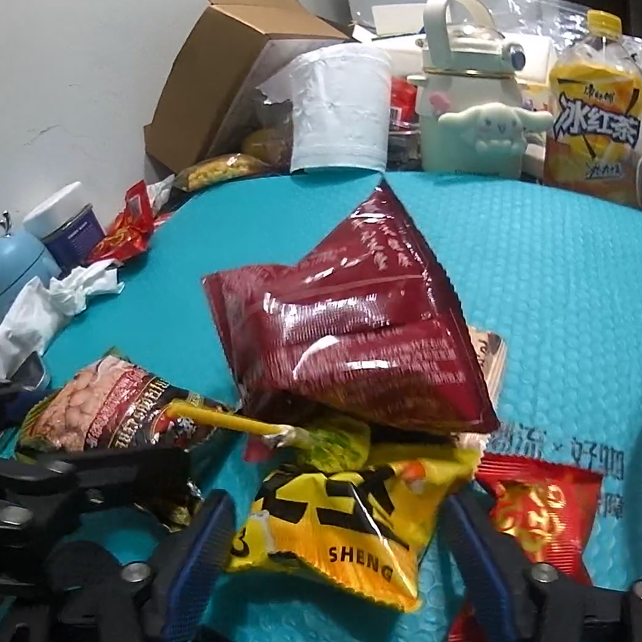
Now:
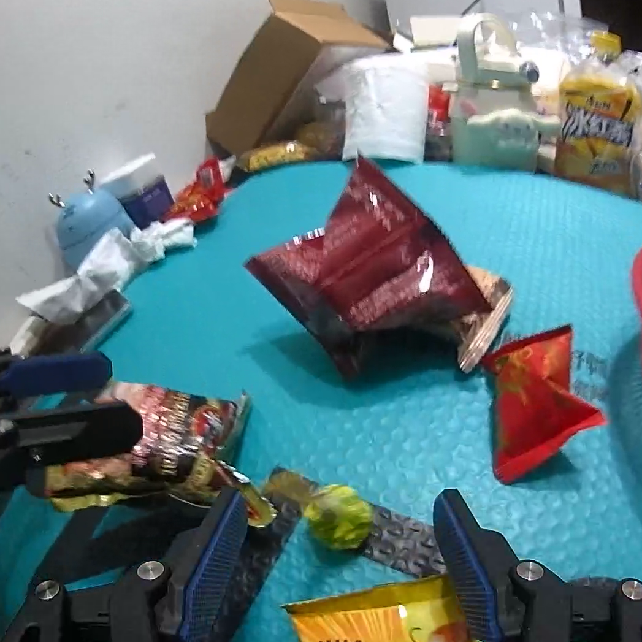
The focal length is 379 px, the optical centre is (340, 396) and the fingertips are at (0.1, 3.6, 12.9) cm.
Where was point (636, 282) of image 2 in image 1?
out of view
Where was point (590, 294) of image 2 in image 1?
[602, 346]
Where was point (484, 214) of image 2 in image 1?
[464, 235]
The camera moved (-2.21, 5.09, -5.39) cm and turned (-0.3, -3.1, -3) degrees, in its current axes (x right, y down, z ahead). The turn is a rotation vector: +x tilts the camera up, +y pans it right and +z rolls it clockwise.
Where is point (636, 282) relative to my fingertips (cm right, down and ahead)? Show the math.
Match in image 1: out of view, so can't triangulate
Depth by eye ≈ 13.6 cm
Right of the camera ≈ 14.4 cm
Down from the camera ≈ -5.6 cm
Offset = (right, down, depth) - fingertips = (14.4, -5.6, 13.6) - (0.1, 3.6, 12.9) = (14.3, -9.2, 0.7) cm
Between the fingers? no
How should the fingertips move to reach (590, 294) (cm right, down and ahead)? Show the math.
Match in image 1: (602, 346)
Lens distortion: too large to triangulate
Depth by eye ≈ 20.8 cm
Right of the camera ≈ 16.9 cm
Down from the camera ≈ -6.9 cm
Offset = (right, down, depth) - fingertips = (16.9, -6.9, 20.8) - (0.1, 3.6, 12.9) = (16.8, -10.5, 7.9) cm
Between the fingers? no
